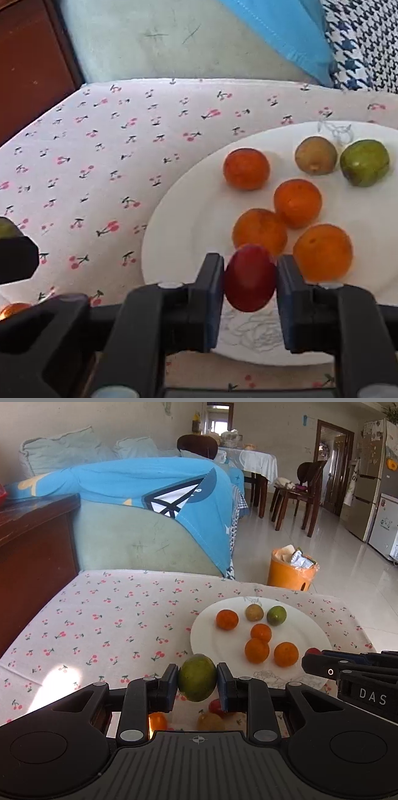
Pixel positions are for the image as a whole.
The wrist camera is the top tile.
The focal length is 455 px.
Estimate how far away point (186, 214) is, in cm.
30.3
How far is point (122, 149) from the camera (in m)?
0.41
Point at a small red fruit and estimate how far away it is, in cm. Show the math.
Pixel: (251, 275)
Endpoints: (250, 244), (250, 312)
Span in pixels = 312 - 244 = 68 px
True span ≈ 2.1 cm
Distance from the camera = focal length · true span / span in pixels = 455 · 2.1 / 68 = 14.1 cm
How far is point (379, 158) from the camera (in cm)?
28.4
